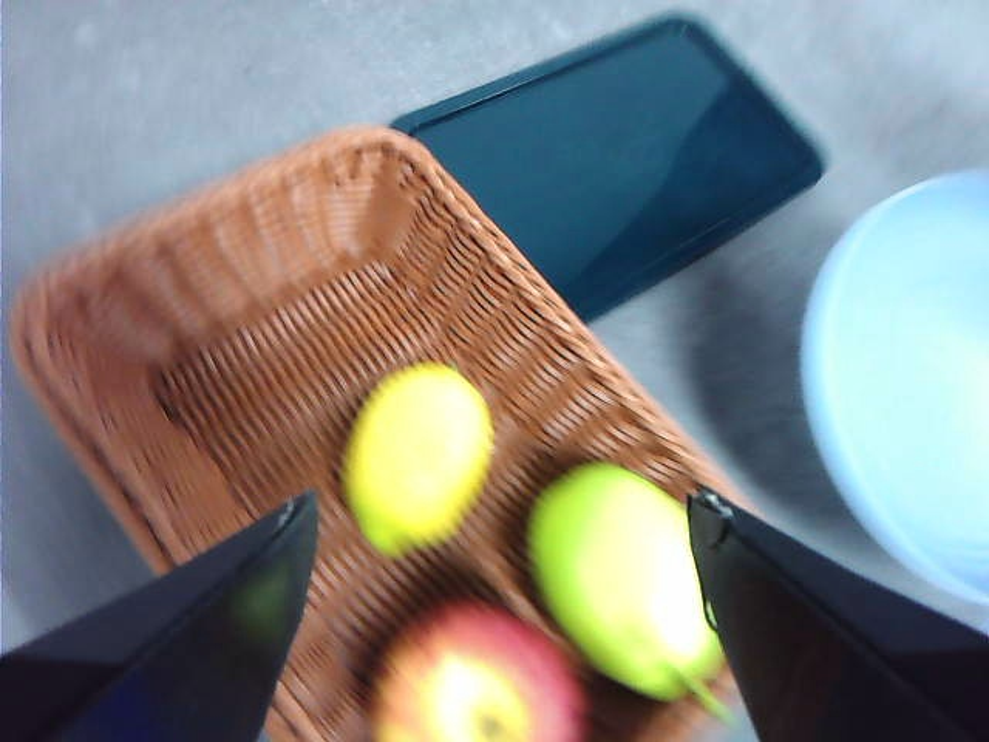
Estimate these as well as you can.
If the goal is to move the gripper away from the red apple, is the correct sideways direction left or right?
right
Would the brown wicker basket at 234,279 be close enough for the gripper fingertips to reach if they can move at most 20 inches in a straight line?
yes
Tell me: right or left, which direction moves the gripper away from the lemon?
right
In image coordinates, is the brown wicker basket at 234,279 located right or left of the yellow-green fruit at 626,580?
left
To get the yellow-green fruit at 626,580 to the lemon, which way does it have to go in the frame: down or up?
up
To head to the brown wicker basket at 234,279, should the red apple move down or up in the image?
up
